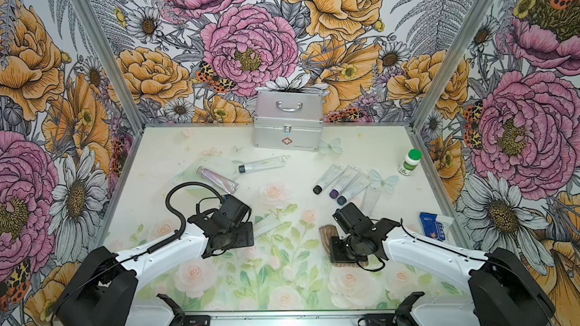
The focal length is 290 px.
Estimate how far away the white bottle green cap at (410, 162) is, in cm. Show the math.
Opposite edges: (403, 174), (418, 149)
True size ≈ 10.8 cm
Apparent size = √((418 − 403)² + (174 − 149)²) = 29 px
Distance = focal length × true size / apparent size = 290 × 10.8 / 29 = 108.0 cm
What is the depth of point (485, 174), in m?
0.888
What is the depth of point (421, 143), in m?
1.242
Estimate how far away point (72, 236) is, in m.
0.850
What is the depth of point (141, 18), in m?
0.928
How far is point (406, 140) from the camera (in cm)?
119.8
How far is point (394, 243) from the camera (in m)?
0.588
